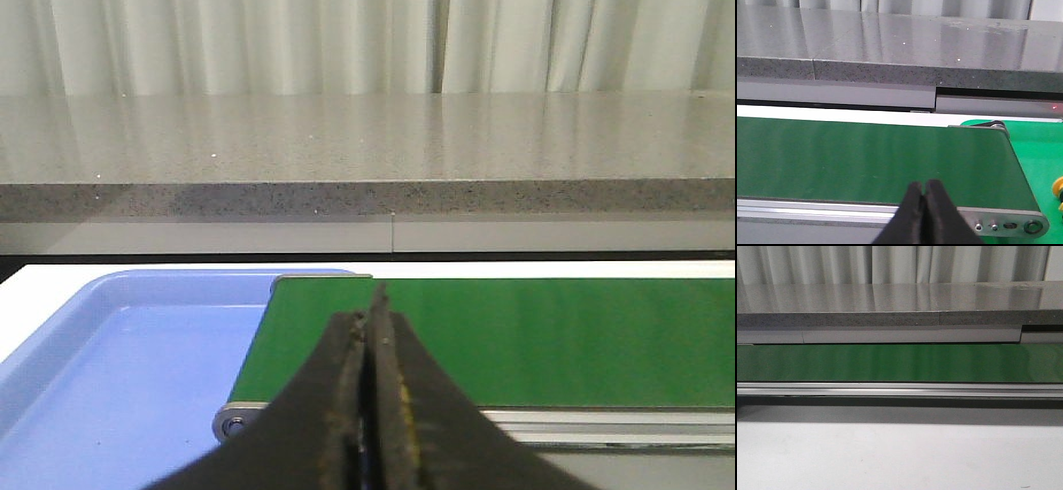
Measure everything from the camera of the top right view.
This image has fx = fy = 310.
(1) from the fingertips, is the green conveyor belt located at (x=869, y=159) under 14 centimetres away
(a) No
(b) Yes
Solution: a
